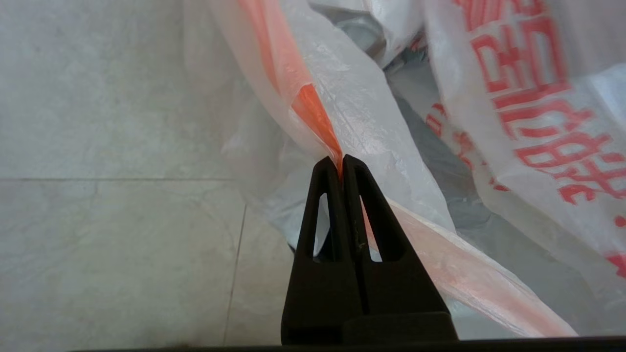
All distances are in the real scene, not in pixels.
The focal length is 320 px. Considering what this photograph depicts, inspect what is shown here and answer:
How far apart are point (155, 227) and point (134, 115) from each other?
15.7cm

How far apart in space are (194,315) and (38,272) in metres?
0.23

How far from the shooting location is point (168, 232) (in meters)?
0.45

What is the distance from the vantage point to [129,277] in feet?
1.48

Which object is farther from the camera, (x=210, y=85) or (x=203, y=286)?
(x=203, y=286)

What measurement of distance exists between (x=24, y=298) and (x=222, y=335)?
0.999 ft

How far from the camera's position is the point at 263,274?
0.57 m

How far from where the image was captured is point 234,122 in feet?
1.37

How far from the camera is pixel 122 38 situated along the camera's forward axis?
0.33m

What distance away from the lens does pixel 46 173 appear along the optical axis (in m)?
0.35

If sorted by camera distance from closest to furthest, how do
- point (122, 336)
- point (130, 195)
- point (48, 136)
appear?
point (48, 136)
point (130, 195)
point (122, 336)

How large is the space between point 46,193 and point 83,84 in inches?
5.27

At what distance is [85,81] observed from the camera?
0.33 meters

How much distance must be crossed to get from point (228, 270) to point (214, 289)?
0.139ft

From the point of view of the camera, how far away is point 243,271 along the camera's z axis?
0.54 meters

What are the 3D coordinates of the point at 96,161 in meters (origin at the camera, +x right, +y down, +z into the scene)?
(-0.251, -0.022, 0.365)

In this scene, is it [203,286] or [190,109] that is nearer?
[190,109]

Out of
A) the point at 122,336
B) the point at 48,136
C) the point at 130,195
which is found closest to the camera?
the point at 48,136

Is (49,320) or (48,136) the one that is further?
(49,320)

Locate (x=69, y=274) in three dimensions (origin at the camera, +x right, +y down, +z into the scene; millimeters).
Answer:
(-316, 122, 409)

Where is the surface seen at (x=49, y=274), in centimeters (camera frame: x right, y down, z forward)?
(-33.3, 11.9, 39.7)

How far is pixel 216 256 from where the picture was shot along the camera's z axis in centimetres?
50.3

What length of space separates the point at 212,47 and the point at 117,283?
1.144 feet
